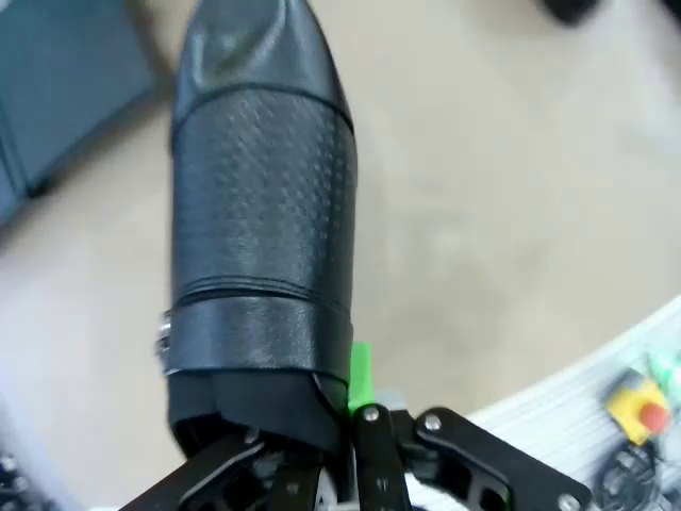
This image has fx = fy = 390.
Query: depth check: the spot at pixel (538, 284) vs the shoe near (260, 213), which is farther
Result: the spot at pixel (538, 284)
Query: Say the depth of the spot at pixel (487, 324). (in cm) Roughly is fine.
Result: ~34 centimetres
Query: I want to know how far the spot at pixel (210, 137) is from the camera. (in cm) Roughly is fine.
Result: ~11 centimetres
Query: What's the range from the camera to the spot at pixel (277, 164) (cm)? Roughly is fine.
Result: ~11 centimetres
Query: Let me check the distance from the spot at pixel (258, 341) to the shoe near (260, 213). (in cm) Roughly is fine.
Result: ~3 centimetres
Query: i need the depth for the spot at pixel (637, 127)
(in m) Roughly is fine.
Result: ~0.31 metres
